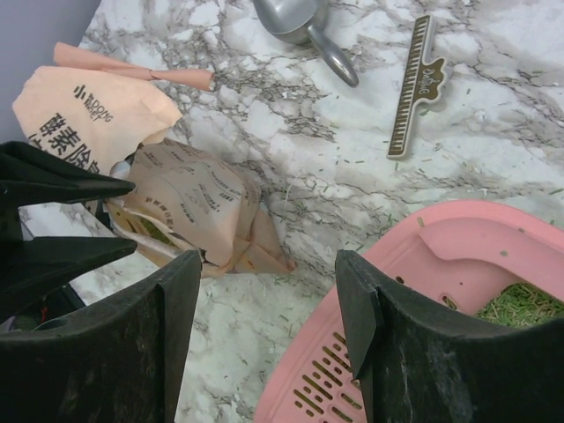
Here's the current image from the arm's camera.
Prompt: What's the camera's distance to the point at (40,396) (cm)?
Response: Close to 5.4 centimeters.

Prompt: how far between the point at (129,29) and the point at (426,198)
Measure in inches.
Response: Roughly 21.4 inches in a straight line.

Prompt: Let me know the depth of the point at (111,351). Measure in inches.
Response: 2.7 inches.

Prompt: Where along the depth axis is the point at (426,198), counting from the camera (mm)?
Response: I'd estimate 323 millimeters.

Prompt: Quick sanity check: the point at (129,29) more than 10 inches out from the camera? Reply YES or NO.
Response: YES

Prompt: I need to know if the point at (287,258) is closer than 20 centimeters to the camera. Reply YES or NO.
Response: NO

